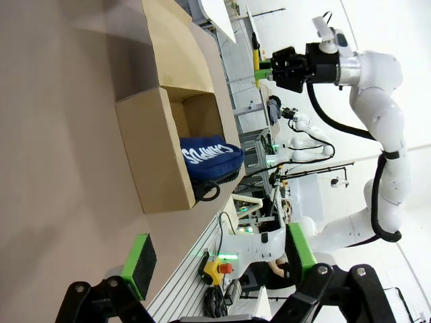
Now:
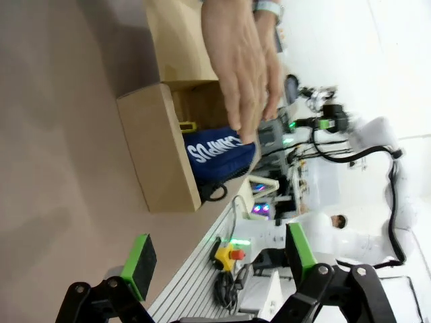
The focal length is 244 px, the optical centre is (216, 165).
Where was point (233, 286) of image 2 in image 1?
[222, 301]
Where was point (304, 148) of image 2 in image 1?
[287, 168]
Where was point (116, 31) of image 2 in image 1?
[116, 41]
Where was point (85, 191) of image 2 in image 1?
[85, 185]
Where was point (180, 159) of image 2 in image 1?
[176, 158]
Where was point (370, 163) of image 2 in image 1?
[353, 181]
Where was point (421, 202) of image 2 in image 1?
[406, 216]
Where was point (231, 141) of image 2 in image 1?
[220, 149]
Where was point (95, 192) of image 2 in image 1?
[94, 187]
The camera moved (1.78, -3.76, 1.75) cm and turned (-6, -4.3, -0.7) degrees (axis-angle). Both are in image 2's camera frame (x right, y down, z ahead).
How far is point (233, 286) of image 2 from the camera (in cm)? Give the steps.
In image 1: (222, 301)
Lens distortion: too large to triangulate
Estimated depth ≈ 85.8 cm
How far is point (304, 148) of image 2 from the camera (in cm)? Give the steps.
In image 1: (287, 168)
Lens distortion: too large to triangulate
Estimated depth ≈ 273.9 cm
